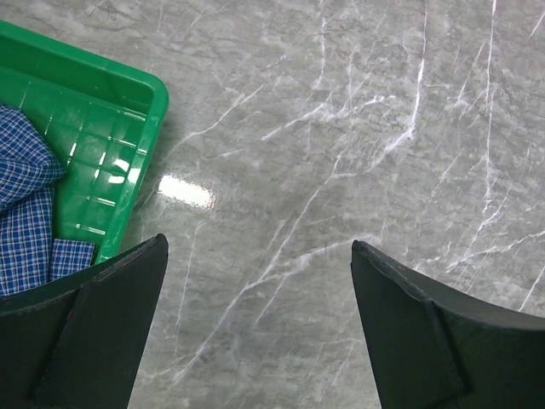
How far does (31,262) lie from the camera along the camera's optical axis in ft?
0.851

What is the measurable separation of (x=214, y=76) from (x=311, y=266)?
0.711 ft

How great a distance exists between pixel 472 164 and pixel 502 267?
0.131 m

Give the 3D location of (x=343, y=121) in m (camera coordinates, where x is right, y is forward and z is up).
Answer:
(0.079, 0.366, 0.094)

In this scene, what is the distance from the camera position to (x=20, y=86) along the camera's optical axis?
289 millimetres

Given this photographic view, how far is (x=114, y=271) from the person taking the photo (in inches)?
4.03

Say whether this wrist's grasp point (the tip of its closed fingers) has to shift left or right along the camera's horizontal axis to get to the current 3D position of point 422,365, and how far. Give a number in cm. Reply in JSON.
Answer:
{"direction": "right", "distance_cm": 4.2}

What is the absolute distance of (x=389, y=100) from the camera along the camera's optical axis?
0.382 metres

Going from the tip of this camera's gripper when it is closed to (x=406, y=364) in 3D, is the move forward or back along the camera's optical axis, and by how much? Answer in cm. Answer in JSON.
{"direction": "back", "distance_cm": 6.1}

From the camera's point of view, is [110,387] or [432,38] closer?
[110,387]

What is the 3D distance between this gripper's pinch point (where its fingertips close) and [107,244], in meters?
0.149

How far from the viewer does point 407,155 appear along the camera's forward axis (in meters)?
0.382

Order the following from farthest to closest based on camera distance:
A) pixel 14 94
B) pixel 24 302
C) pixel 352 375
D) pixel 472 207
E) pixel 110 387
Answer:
pixel 472 207, pixel 352 375, pixel 14 94, pixel 110 387, pixel 24 302

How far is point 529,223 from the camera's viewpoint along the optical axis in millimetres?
418

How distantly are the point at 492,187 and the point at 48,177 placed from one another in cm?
47.3

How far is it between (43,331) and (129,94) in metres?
0.251

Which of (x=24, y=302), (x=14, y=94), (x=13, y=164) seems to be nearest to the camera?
(x=24, y=302)

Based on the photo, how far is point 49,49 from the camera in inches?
9.63

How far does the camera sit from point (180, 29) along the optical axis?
0.330 metres

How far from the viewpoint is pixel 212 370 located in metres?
0.313

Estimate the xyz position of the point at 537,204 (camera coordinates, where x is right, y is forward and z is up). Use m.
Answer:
(0.343, 0.424, 0.002)

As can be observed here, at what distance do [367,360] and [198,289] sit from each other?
194 mm

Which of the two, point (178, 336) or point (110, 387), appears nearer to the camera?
point (110, 387)

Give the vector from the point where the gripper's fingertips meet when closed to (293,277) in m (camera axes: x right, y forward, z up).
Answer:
(0.028, 0.189, -0.054)

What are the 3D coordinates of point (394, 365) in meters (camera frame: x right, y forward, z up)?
(0.036, 0.097, -0.046)

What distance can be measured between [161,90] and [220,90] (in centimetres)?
8.6

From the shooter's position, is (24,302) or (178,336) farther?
(178,336)
